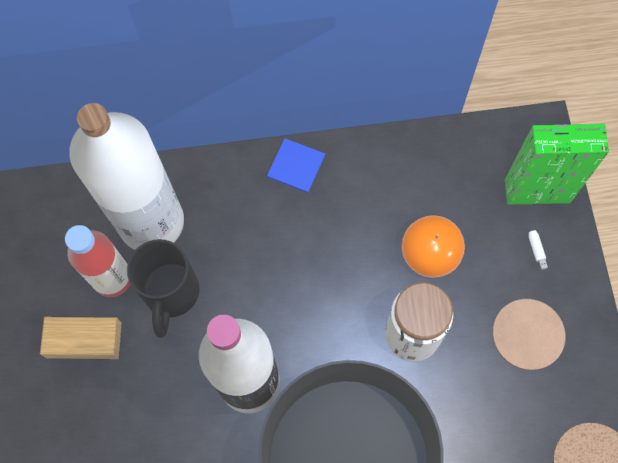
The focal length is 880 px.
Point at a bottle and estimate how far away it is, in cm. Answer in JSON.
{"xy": [97, 261], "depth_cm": 101.3}
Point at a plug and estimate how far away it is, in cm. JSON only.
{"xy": [538, 249], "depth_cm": 112.8}
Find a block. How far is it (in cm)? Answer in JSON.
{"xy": [80, 338], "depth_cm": 108.2}
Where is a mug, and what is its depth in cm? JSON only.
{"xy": [161, 278], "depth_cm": 113.3}
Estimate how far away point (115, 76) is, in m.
1.59
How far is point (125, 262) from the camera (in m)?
1.11
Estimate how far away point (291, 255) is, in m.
1.14
